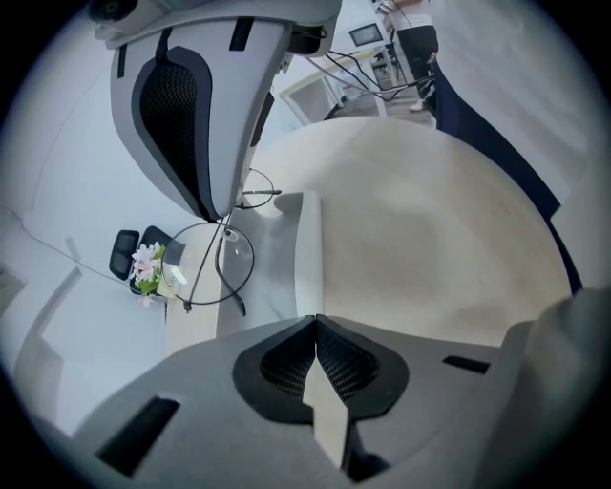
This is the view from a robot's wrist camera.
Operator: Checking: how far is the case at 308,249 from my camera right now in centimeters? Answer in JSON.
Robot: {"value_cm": 13.2}
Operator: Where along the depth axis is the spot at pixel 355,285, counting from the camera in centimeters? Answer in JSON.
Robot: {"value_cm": 11.3}
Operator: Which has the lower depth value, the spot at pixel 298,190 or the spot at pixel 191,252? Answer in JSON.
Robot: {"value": "spot at pixel 298,190"}
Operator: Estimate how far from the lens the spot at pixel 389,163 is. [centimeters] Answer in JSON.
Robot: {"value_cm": 13.6}
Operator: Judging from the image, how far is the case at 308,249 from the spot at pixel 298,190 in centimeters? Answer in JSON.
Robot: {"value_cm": 11.0}
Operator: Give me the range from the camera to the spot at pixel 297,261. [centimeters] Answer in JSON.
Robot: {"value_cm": 12.8}
